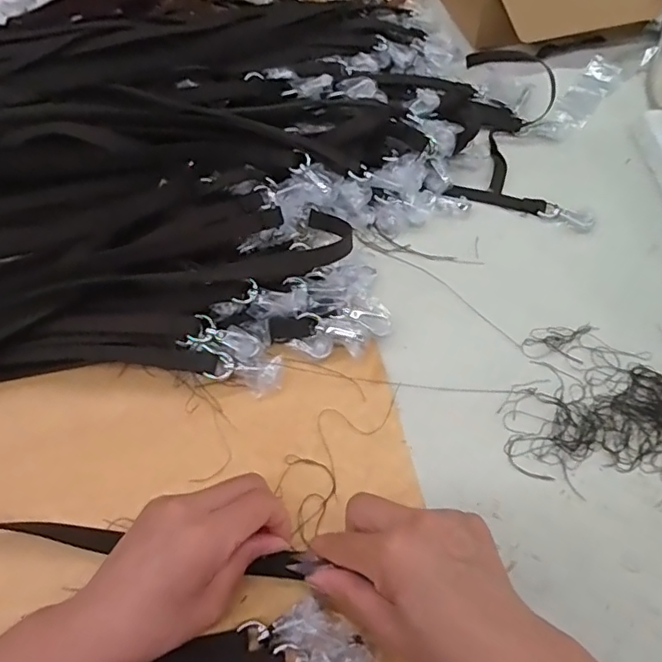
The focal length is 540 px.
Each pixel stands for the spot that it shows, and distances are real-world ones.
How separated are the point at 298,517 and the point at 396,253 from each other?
24.6 cm

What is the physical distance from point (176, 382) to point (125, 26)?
17.72 inches

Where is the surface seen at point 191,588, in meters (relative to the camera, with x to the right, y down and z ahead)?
(-0.071, 0.134, 0.292)

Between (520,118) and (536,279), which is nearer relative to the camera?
(536,279)

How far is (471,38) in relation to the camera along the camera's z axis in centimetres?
66.2

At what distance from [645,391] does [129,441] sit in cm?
38.7

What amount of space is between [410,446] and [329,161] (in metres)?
0.275

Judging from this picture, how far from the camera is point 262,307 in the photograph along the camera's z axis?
41.6 centimetres

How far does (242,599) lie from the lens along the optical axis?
1.119 feet

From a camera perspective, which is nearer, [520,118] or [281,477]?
[281,477]

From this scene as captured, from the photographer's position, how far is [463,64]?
25.00 inches

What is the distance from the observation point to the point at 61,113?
1.689 feet

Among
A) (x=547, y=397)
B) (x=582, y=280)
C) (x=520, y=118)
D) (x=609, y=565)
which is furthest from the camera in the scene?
(x=520, y=118)

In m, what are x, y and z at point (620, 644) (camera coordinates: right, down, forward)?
(0.174, 0.187, 0.316)

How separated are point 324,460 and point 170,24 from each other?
21.14 inches

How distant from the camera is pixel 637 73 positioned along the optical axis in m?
0.636

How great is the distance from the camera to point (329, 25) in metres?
0.604

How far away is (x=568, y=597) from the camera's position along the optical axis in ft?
1.088

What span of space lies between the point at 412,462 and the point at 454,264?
7.63 inches

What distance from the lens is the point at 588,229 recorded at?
494mm

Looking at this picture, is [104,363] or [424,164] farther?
[424,164]

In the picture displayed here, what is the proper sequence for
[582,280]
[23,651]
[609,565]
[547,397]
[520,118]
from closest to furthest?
[23,651]
[609,565]
[547,397]
[582,280]
[520,118]

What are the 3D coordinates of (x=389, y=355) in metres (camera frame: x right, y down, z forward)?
(0.048, 0.019, 0.425)
